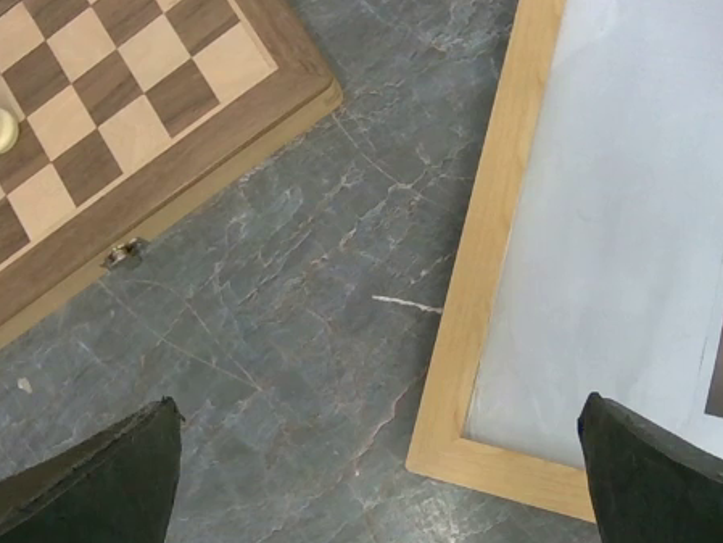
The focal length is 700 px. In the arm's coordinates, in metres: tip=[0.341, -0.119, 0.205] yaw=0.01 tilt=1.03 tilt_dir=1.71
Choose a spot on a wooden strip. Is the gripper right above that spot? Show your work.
Wooden strip: at (509, 474)
Where the gripper would land: (468, 423)
Gap right in the image ≈ 0.019 m
Gap up in the image ≈ -0.024 m
Image right, in the arm's axes = (cos(yaw), sin(yaw)) = (cos(0.01), sin(0.01)) = (1.000, 0.010)
Image up, in the arm's axes = (-sin(yaw), cos(yaw)) = (-0.010, 1.000)
Move = gap right · image right + gap up · image up = 0.019 · (1.000, 0.010) + (-0.024) · (-0.010, 1.000) = (0.019, -0.024) m
Goal = tip + move = (0.341, -0.119) + (0.019, -0.024) = (0.360, -0.143) m
Length of the move = √(0.019² + (-0.024)²) = 0.031 m
Lined up (within 0.02 m)? 0.031 ≥ 0.02, so no
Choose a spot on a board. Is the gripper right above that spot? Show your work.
Board: at (136, 42)
Where the gripper would land: (468, 423)
Gap right in the image ≈ -0.163 m
Gap up in the image ≈ 0.194 m
Image right, in the arm's axes = (cos(yaw), sin(yaw)) = (cos(0.01), sin(0.01)) = (1.000, 0.010)
Image up, in the arm's axes = (-sin(yaw), cos(yaw)) = (-0.010, 1.000)
Move = gap right · image right + gap up · image up = -0.163 · (1.000, 0.010) + 0.194 · (-0.010, 1.000) = (-0.165, 0.192) m
Goal = tip + move = (0.341, -0.119) + (-0.165, 0.192) = (0.176, 0.073) m
Length of the move = √((-0.165)² + 0.192²) = 0.253 m
Lined up (within 0.02 m)? 0.253 ≥ 0.02, so no
